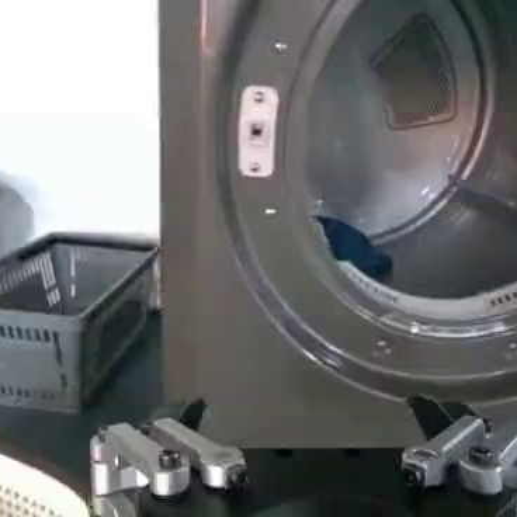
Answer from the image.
need width of the perforated vent at pixel column 413, row 62
[cm] -> My estimate is 1.3 cm.
How far is the navy garment at pixel column 354, row 250 from where the picture was taken (cm)? -> 8.5 cm, roughly.
How far does the perforated vent at pixel column 413, row 62 lie from the point of view of this shot (cm)? -> Depth: 8.7 cm.
